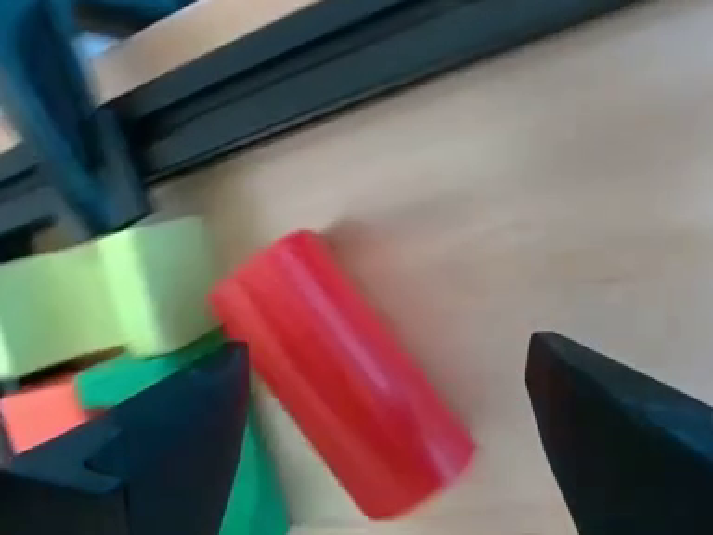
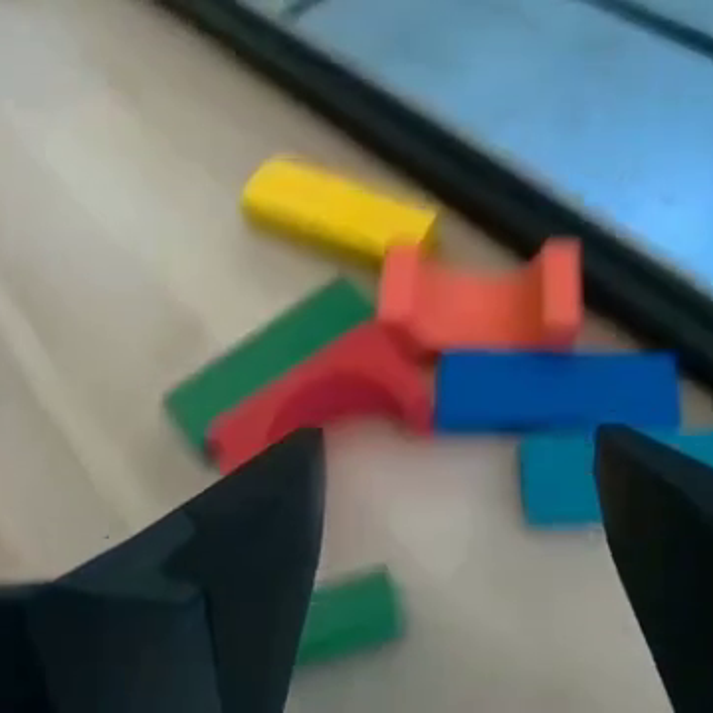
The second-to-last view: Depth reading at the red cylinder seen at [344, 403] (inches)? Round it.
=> The red cylinder seen at [344, 403] is at a depth of 5 inches.
